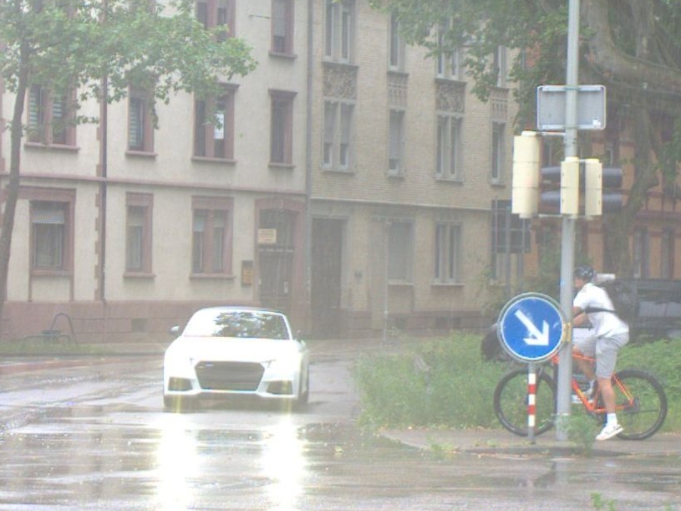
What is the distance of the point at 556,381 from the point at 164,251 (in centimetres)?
5222

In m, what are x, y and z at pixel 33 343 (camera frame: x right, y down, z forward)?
(-7.23, 2.05, 67.06)

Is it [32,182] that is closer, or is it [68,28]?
[68,28]

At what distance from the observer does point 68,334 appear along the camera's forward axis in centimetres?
6895

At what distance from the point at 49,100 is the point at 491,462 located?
40.4 meters

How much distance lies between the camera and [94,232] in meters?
75.9

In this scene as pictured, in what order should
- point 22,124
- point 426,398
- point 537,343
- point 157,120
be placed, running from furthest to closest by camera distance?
point 157,120, point 22,124, point 426,398, point 537,343

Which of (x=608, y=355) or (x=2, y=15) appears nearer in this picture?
(x=608, y=355)

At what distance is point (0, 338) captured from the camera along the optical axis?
216 feet

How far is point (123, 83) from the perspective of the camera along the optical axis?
63.3m

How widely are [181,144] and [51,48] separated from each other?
536 inches

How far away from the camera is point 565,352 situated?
27.7m

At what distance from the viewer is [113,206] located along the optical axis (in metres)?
76.5

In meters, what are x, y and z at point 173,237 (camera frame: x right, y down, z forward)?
(-4.65, -0.50, 79.45)

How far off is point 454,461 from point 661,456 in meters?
1.98

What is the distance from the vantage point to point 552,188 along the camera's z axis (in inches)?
1179

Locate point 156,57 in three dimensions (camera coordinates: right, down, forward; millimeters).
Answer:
(-4225, -4528, 65817)

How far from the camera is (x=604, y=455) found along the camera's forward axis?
27.3 meters

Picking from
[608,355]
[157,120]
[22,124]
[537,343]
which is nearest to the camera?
[537,343]

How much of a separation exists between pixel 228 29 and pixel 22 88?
24.2 ft

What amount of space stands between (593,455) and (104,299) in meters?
49.4

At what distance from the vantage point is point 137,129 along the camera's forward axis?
77.7 m

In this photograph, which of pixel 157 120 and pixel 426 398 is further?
pixel 157 120
